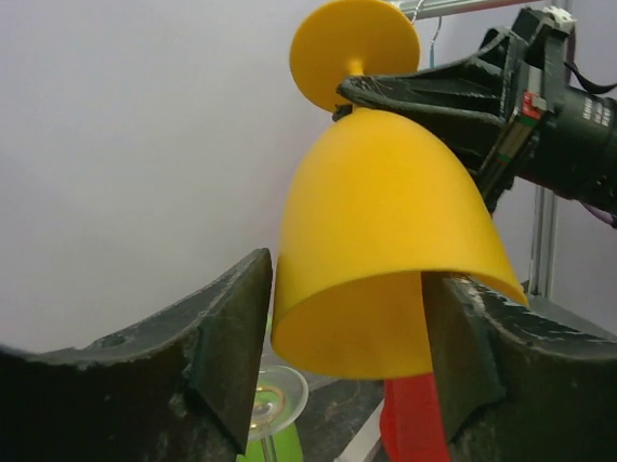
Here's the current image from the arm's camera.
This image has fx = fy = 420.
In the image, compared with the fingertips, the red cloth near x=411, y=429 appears lower.
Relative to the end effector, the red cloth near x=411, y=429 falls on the right.
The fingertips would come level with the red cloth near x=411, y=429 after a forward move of 1 in.
